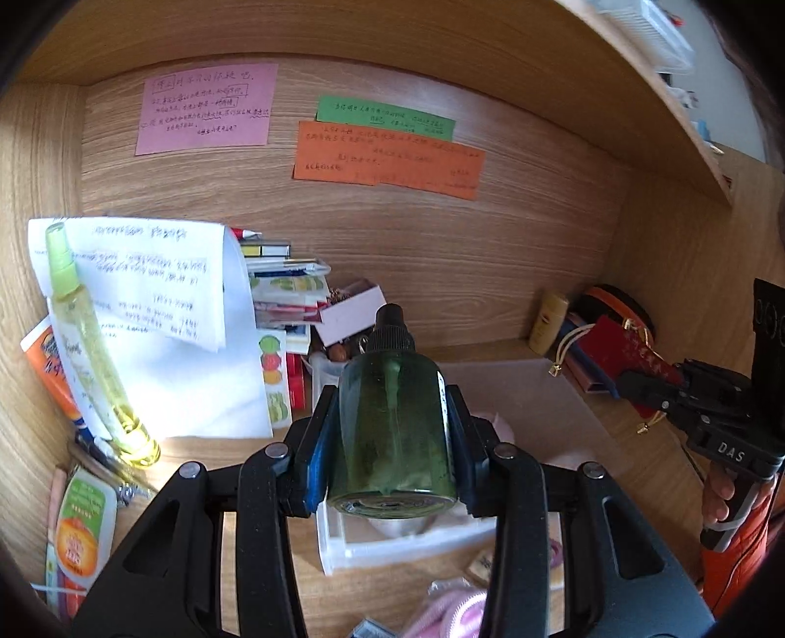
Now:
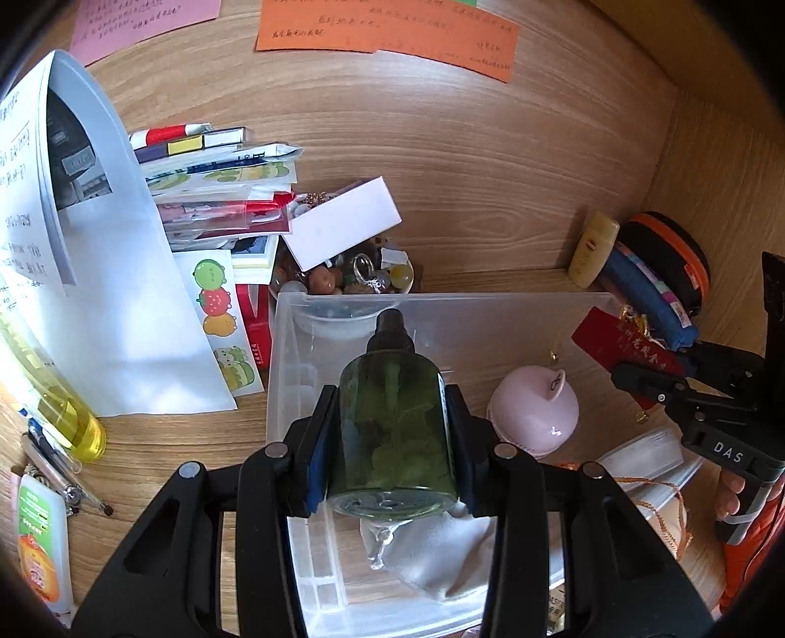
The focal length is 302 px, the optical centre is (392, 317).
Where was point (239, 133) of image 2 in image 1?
[286, 248]
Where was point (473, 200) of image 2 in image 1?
[447, 292]
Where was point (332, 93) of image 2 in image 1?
[346, 216]
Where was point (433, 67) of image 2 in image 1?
[418, 194]
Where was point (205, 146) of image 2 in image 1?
[262, 254]
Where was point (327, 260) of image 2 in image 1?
[341, 340]
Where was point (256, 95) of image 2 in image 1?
[293, 212]
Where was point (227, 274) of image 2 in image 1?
[282, 345]
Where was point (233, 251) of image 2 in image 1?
[287, 331]
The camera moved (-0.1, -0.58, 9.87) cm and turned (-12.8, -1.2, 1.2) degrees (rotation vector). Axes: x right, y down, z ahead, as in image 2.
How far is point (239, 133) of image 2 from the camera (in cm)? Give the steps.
Same point in image 1: (286, 248)
Lens distortion: too large to triangulate
Estimated depth ≈ 13.6 cm
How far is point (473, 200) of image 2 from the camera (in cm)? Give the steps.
Same point in image 1: (447, 292)
Lens distortion: too large to triangulate
Estimated depth ≈ 27.4 cm
